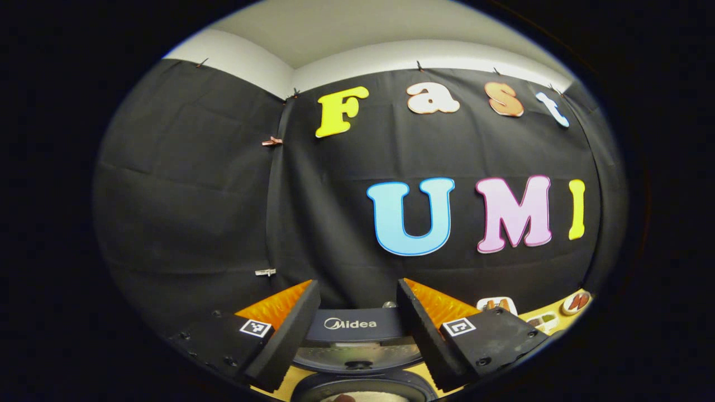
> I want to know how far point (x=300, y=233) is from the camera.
About 79 centimetres.
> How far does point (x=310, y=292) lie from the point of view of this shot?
About 12 centimetres.
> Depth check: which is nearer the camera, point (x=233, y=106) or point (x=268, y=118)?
Point (x=233, y=106).
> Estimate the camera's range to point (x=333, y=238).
About 71 centimetres.
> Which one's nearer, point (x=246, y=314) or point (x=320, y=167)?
Point (x=246, y=314).
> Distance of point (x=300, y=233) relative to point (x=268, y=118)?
About 79 centimetres.
